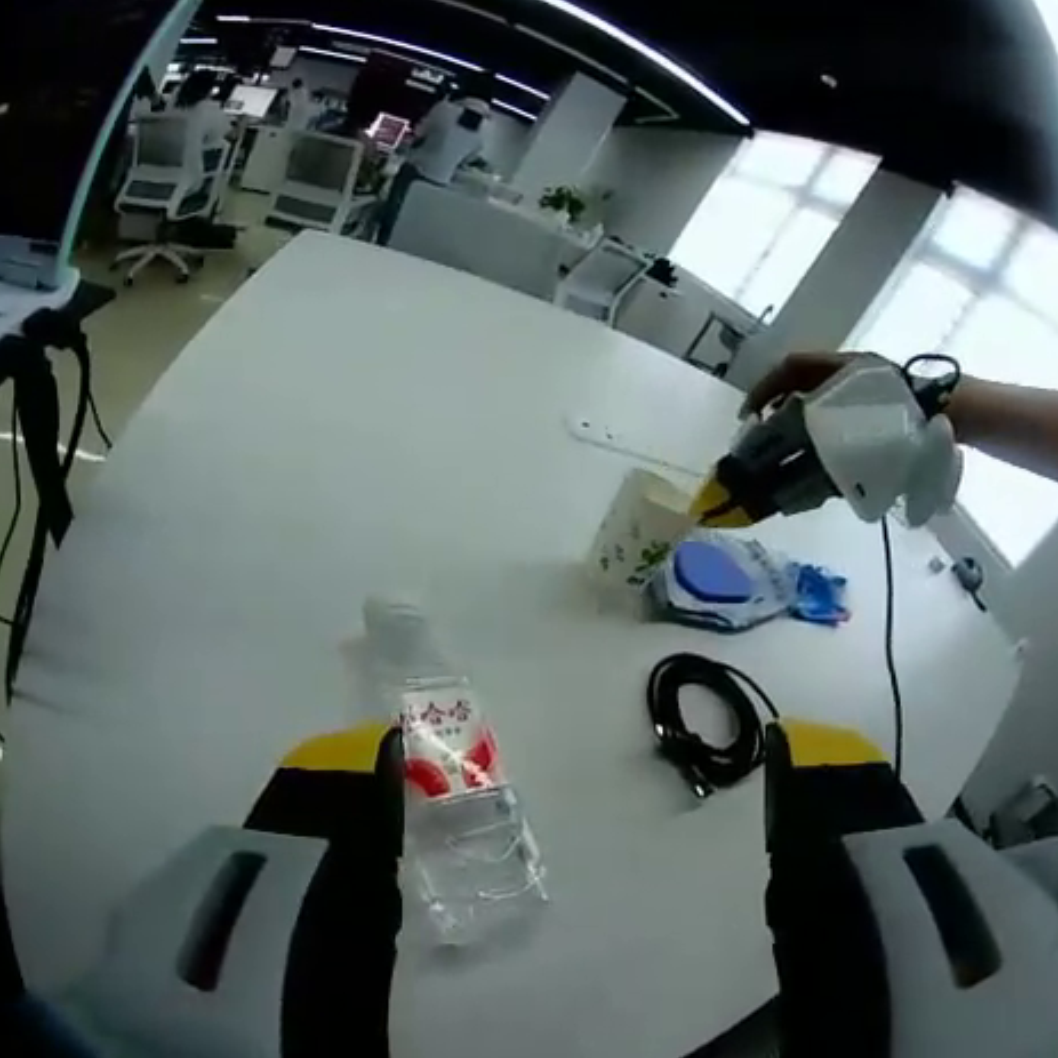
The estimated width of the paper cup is 55mm.
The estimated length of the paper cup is 95mm.
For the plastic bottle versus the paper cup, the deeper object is the paper cup.
